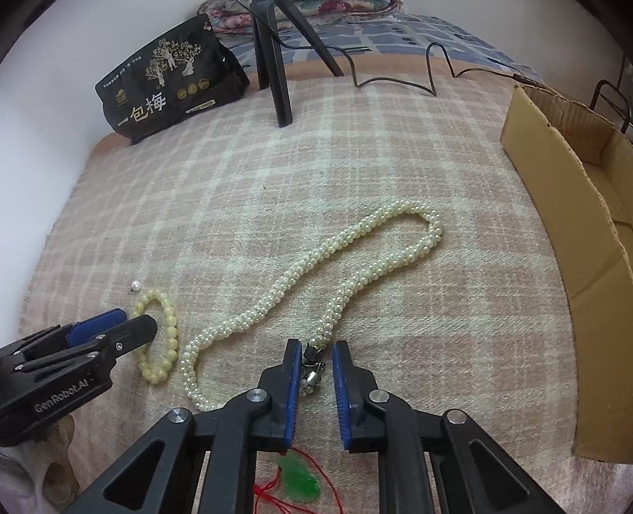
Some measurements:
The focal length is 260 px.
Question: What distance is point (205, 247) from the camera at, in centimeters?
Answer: 16.9 cm

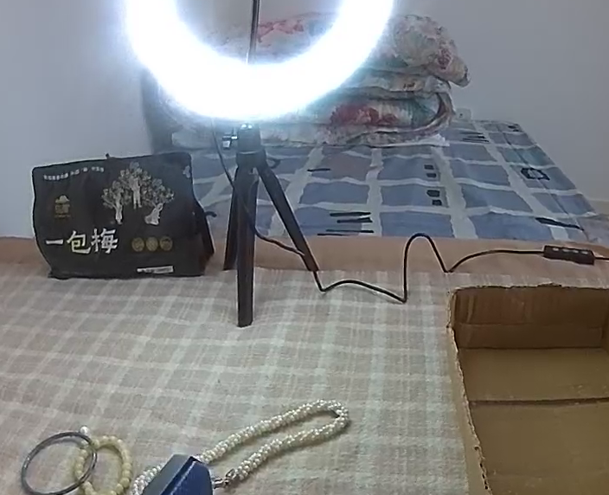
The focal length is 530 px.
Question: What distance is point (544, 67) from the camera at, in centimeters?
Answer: 155.6 cm

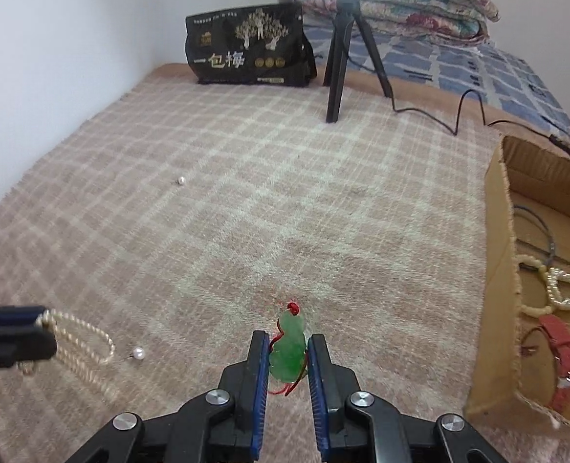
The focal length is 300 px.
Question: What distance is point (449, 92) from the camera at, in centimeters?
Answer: 44.4 cm

